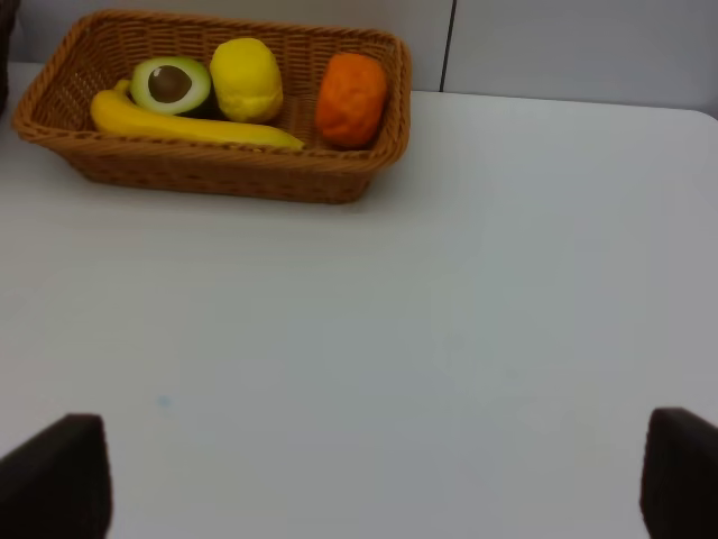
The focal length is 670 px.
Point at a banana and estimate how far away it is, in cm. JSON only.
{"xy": [116, 115], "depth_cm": 54.3}
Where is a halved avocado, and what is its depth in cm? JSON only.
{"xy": [171, 84], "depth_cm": 55.9}
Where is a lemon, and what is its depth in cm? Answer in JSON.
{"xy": [242, 67], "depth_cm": 55.1}
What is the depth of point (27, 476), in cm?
9.4
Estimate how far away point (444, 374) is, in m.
0.45
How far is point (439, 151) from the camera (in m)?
0.62
